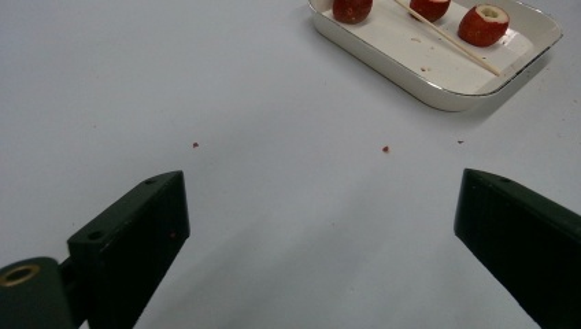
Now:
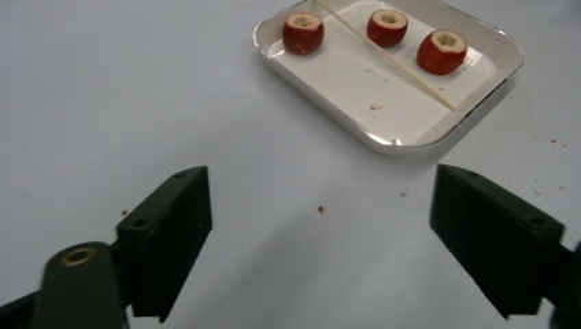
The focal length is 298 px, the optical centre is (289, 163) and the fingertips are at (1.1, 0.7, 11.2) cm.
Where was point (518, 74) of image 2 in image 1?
[553, 50]
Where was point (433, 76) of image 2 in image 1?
[475, 47]
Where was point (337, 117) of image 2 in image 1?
[394, 71]
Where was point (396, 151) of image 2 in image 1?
[453, 101]
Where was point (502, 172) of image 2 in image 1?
[549, 128]
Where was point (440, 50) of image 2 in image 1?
[485, 20]
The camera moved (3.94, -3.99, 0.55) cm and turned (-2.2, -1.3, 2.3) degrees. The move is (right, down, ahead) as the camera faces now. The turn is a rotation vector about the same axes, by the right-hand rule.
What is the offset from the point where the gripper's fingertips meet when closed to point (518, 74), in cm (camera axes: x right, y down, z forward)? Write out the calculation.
Match in image 1: (553, 50)
Lens distortion: small
Corrected for the turn = (553, 50) rotated by (2.2, 1.3, -2.3) degrees = (565, 23)
Shift in y = 23 - 74 = -51 px
Pixels from centre = 23 - 163 = -140 px
Depth = (focal length * move down - pixels from centre * move ahead) / shift = (298 * (-3.99) - (-140) * 0.55) / (-51) = (-1189.02 - (-77)) / (-51) = -1112.02 / (-51) = 21.8 cm
Right of the camera ~ 17.0 cm
Down from the camera ~ -6.6 cm
From the fingertips = (right, down, depth) - fingertips = (17.0, -6.6, 21.8) - (1.1, 0.7, 11.2) = (15.9, -7.3, 10.6) cm
Between the fingers? no
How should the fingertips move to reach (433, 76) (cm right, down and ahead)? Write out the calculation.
Match in image 1: (475, 47)
Lens distortion: small
Corrected for the turn = (475, 47) rotated by (2.2, 1.3, -2.3) degrees = (483, 24)
Shift in y = 24 - 76 = -52 px
Pixels from centre = 24 - 163 = -139 px
Depth = (focal length * move down - pixels from centre * move ahead) / shift = (298 * (-3.99) - (-139) * 0.55) / (-52) = (-1189.02 - (-76.45)) / (-52) = -1112.57 / (-52) = 21.4 cm
Right of the camera = (x - centre x) * depth / focal length = (433 - 289) * 21.4 / 298 = 10.3 cm
Down from the camera = (y - centre y) * depth / focal length = (76 - 163) * 21.4 / 298 = -6.2 cm
From the fingertips = (right, down, depth) - fingertips = (10.3, -6.2, 21.4) - (1.1, 0.7, 11.2) = (9.2, -6.9, 10.2) cm
Between the fingers? no
